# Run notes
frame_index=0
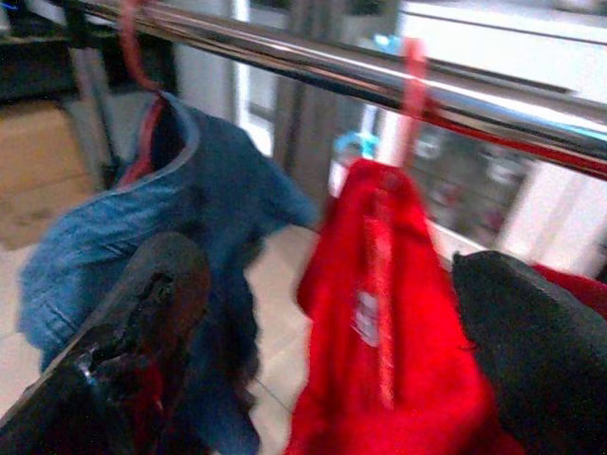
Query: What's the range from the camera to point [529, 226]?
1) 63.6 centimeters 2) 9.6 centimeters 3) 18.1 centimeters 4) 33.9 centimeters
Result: 1)
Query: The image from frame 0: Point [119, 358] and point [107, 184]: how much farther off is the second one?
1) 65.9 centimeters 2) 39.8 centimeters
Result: 2)
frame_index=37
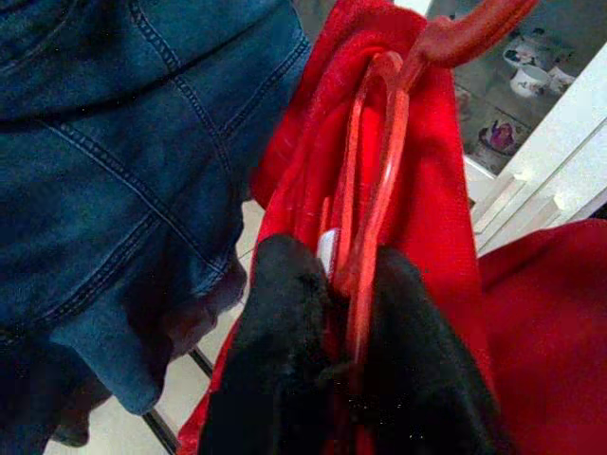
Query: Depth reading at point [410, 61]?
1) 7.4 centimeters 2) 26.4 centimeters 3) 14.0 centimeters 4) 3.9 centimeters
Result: 1)
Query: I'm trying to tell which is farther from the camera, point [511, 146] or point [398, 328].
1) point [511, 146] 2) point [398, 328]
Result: 1)
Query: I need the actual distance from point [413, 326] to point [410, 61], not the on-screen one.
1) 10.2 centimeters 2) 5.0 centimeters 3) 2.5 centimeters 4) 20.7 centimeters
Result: 2)
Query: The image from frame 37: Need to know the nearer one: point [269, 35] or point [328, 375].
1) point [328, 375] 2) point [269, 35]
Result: 1)
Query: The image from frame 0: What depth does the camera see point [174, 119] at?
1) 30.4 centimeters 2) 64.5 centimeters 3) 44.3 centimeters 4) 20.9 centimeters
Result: 1)
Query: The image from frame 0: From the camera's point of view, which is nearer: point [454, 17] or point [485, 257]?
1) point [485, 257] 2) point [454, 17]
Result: 1)
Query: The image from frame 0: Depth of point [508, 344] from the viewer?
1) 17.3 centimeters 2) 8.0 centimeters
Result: 2)
